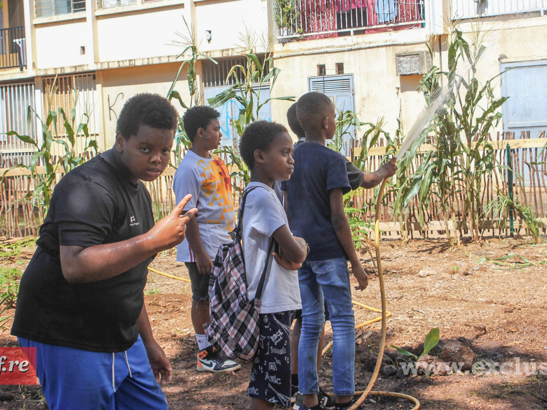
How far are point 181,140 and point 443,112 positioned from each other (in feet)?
11.5

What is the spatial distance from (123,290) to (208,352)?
85.3 inches

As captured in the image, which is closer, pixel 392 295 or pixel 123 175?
pixel 123 175

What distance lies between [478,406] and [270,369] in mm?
1425

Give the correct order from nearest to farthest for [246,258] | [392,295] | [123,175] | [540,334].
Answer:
[123,175] < [246,258] < [540,334] < [392,295]

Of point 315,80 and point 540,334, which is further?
point 315,80

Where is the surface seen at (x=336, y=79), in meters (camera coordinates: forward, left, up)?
(14.02, -1.65, 3.30)

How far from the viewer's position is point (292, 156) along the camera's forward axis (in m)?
3.16

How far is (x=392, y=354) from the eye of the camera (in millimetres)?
3900

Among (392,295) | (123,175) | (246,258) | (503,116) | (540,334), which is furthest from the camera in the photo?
(503,116)

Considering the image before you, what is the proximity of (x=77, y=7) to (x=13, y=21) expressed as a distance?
397 centimetres

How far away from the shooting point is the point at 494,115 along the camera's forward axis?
7.23 metres

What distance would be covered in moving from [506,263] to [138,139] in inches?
228

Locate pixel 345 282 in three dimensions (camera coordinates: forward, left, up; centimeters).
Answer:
(298, -40, -43)

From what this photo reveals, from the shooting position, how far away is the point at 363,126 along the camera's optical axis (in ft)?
46.6

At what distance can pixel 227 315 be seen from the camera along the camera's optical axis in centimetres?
245

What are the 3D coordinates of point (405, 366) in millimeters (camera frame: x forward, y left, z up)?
(3641, -896, -1094)

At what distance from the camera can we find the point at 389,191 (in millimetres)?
7746

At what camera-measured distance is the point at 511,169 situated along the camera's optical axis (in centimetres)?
766

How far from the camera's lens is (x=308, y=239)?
9.87ft

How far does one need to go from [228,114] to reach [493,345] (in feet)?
36.0

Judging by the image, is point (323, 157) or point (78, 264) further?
point (323, 157)

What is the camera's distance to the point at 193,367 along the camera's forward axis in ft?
12.9
